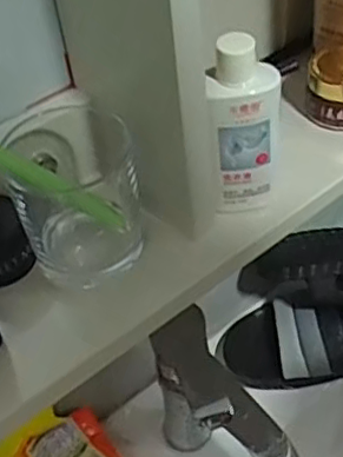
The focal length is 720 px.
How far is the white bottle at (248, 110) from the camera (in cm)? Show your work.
Opposite edges: (243, 31), (243, 211)
True size ≈ 10.8 cm
Apparent size = 211 - 31 = 180 px
Depth = focal length * true size / apparent size = 720 * 10.8 / 180 = 43.2 cm
